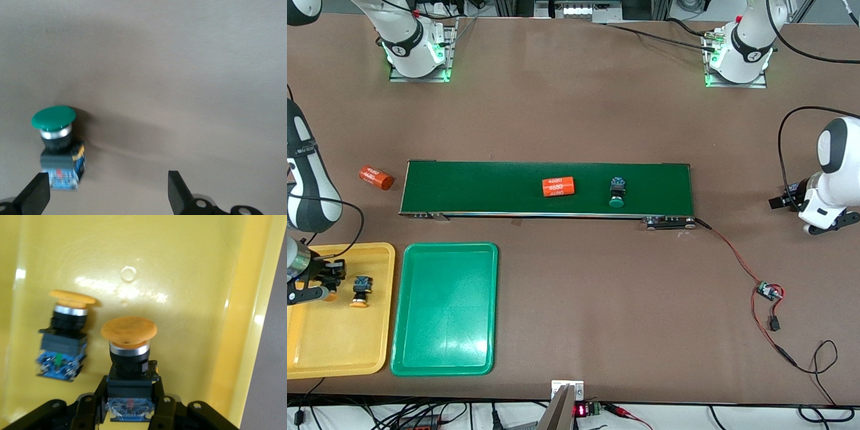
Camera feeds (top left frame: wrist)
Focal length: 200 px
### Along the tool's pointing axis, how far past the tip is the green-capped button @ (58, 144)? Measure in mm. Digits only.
22

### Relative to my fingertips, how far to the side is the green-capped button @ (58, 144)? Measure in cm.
4.8 left

